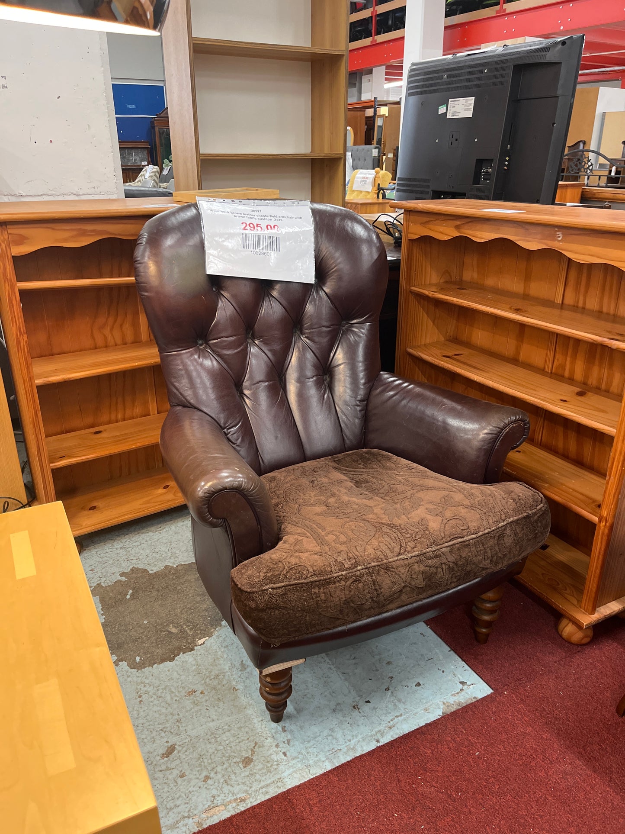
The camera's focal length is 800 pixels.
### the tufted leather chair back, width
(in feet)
~2.0 ft

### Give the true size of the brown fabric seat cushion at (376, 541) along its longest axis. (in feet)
~2.2 ft

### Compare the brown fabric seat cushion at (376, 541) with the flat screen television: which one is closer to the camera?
the brown fabric seat cushion

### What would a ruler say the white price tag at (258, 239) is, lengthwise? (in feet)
~0.9 ft

